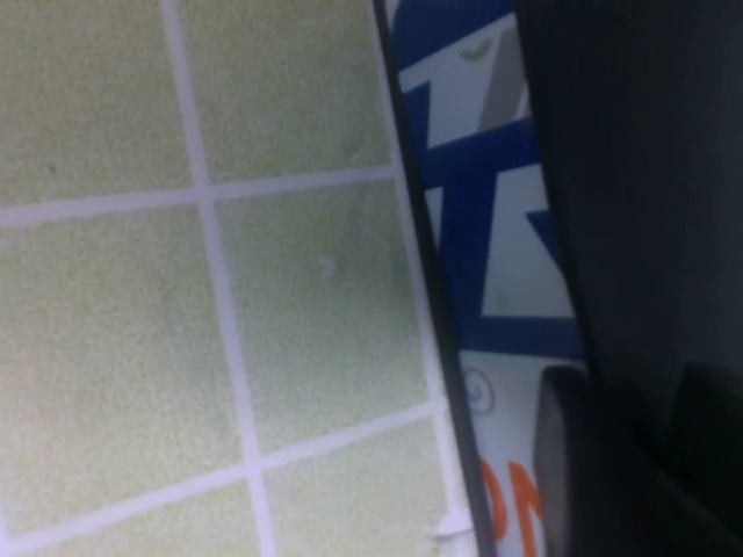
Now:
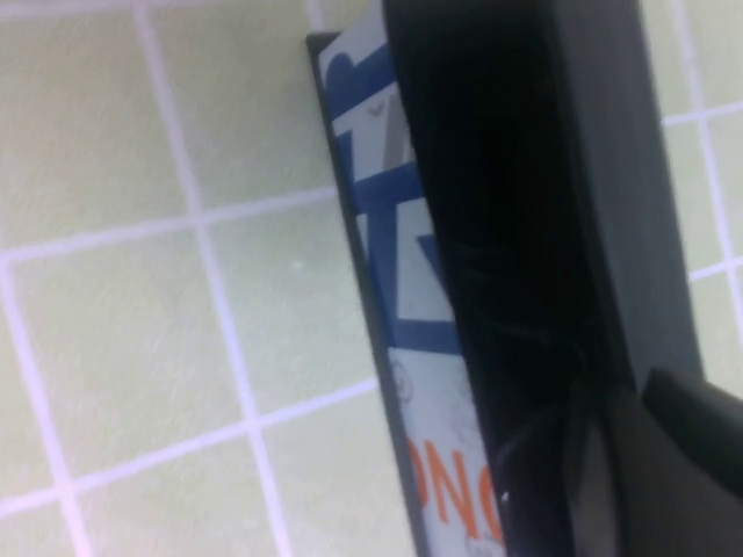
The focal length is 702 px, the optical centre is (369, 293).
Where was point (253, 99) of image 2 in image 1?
[284, 45]
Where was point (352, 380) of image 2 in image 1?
[381, 410]
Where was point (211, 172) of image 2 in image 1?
[226, 134]
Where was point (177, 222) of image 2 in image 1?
[176, 195]
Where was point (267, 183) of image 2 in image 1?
[294, 156]
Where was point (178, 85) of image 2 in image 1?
[190, 15]
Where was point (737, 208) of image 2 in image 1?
out of view
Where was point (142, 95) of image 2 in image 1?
[142, 23]
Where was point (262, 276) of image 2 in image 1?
[280, 275]
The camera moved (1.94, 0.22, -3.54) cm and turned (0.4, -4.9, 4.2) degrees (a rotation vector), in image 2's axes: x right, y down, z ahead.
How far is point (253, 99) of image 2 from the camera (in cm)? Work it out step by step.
In image 1: (284, 45)
Lens distortion: small
With the camera's turn undone = (284, 45) rotated by (-0.4, 4.9, -4.2) degrees = (327, 57)
Parallax in x = 327 - 253 = 74 px
Pixels from centre = 327 - 369 = -42 px
Depth = (focal length * move right - pixels from centre * move ahead) / parallax = (702 * 1.94 - (-42) * (-3.54)) / 74 = (1361.88 - 148.68) / 74 = 1213.2 / 74 = 16.4 cm
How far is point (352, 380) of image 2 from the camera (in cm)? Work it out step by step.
In image 1: (381, 410)
Lens distortion: small
With the camera's turn undone = (381, 410) rotated by (-0.4, 4.9, -4.2) degrees = (450, 412)
Parallax in x = 450 - 352 = 98 px
Pixels from centre = 450 - 369 = 81 px
Depth = (focal length * move right - pixels from centre * move ahead) / parallax = (702 * 1.94 - 81 * (-3.54)) / 98 = (1361.88 - (-286.74)) / 98 = 1648.62 / 98 = 16.8 cm
